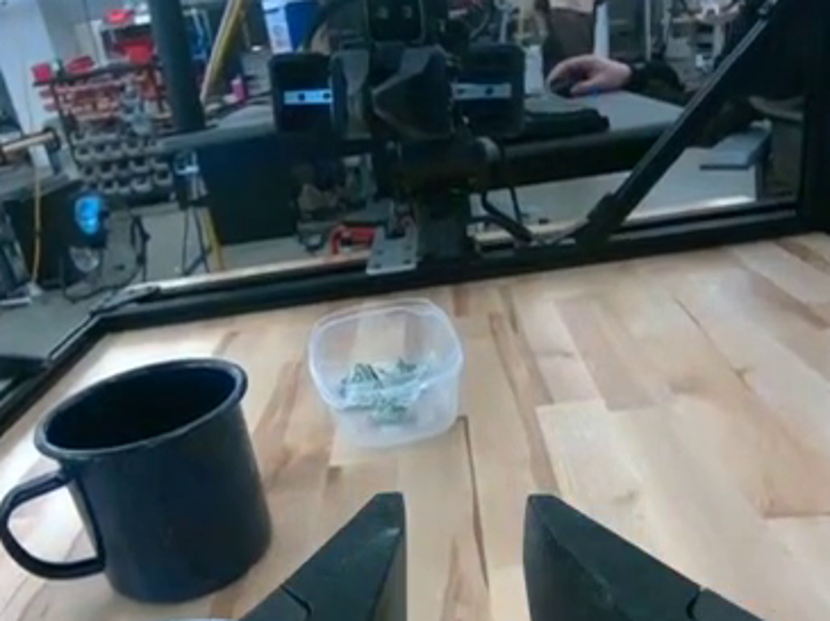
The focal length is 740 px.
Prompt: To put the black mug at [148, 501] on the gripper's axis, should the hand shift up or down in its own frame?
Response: Down

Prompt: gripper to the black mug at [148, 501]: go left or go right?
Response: Left

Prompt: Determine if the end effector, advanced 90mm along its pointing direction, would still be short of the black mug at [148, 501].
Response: Yep

